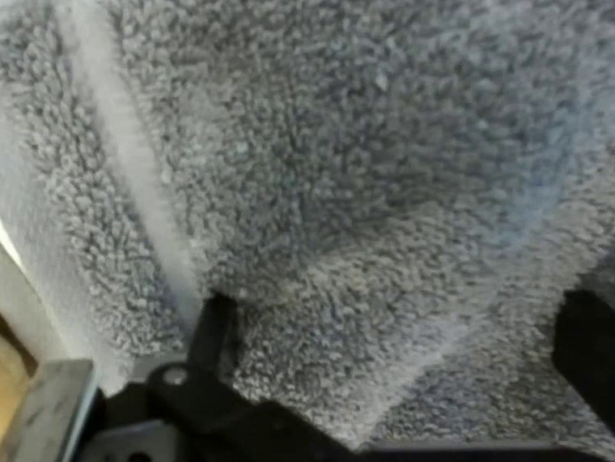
Depth reading at the surface at (334, 320)?
[A] 8.8 in
[B] 6.2 in
Answer: [B] 6.2 in
Which is nearer to us in this shot, the surface at (256, 20) or the surface at (107, 278)?
[A] the surface at (256, 20)
[B] the surface at (107, 278)
Answer: [A] the surface at (256, 20)
Of the surface at (465, 455) and the surface at (177, 254), which sits deeper in the scene?
[A] the surface at (465, 455)
[B] the surface at (177, 254)
Answer: [B] the surface at (177, 254)
camera to the surface at (481, 76) distance pls
[A] 10.1 in
[B] 5.3 in
Answer: [B] 5.3 in
In this picture, how far from the camera is the surface at (55, 453)?
[A] 1.1 in
[B] 2.0 in
[C] 3.5 in
[D] 6.2 in
Answer: [C] 3.5 in
What is the true 3D distance from the surface at (177, 254) to the surface at (107, 278)?
Answer: 0.8 in
